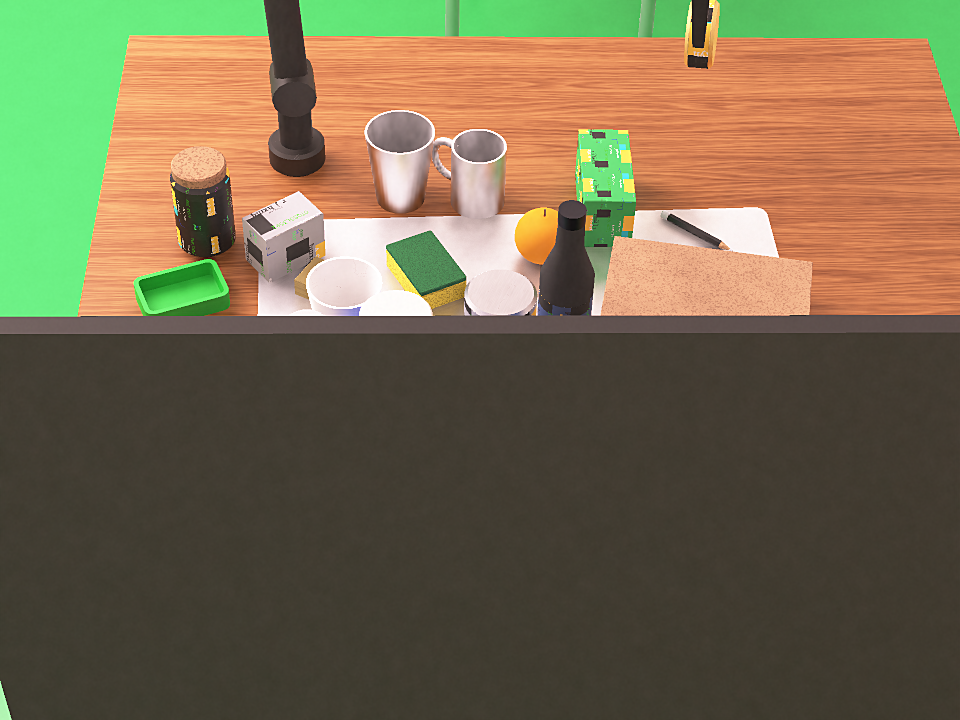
distance from camera to the cup seen at (x=400, y=158)? Tell me briefly.
Answer:
7.1 ft, roughly.
How far off is the spot at (x=719, y=472) from whoever took this picture? Tell me briefly.
Answer:
Approximately 5.1 ft.
Estimate the true distance between the tray seen at (x=183, y=291) and the spot at (x=733, y=287). Tell me briefly.
Answer:
Roughly 2.1 ft.
the depth at the spot at (x=250, y=237)? Tell me briefly.
Answer:
7.0 ft or so.
How far away from the viewer does the tray seen at (x=183, y=291) sit? Tell me briefly.
Answer:
Its depth is about 7.0 ft.
